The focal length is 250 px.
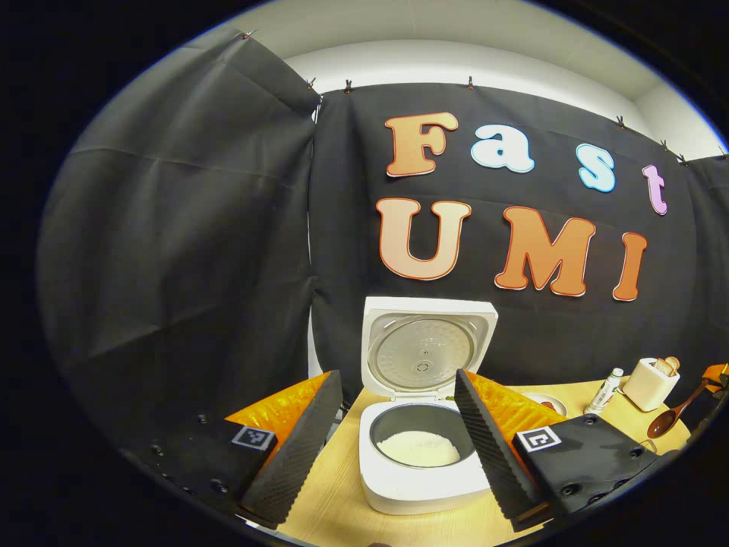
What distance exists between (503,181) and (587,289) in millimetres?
520

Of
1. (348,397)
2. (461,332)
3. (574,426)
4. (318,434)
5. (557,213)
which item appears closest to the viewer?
(574,426)

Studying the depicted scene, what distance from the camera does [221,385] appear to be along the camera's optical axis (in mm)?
545

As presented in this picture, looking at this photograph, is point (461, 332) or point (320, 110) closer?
point (461, 332)

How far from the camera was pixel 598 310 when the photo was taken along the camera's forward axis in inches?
21.34

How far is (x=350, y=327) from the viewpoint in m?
1.012

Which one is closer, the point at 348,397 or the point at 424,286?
the point at 424,286

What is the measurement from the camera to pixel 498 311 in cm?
71.6

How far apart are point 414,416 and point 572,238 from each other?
76.4 cm

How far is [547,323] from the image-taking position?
2.099ft

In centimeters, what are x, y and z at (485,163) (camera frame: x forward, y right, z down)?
(67.9, 40.0, -43.4)

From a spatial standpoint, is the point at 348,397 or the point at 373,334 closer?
the point at 373,334

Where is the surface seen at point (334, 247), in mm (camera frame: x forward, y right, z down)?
(976, -123, -120)

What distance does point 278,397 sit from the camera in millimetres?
110

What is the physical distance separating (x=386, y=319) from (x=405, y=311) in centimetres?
3.8

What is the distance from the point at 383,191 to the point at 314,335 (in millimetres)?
749

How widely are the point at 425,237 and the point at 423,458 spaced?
73.7 centimetres

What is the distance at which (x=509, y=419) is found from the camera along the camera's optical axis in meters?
0.074

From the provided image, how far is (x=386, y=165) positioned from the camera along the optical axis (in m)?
0.830

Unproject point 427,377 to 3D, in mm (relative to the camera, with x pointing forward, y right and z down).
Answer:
(443, 122, 244)

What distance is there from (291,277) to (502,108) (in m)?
1.115

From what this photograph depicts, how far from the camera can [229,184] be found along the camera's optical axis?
54.9 cm

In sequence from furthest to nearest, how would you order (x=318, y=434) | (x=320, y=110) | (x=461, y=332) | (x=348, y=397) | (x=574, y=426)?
1. (x=348, y=397)
2. (x=320, y=110)
3. (x=461, y=332)
4. (x=318, y=434)
5. (x=574, y=426)
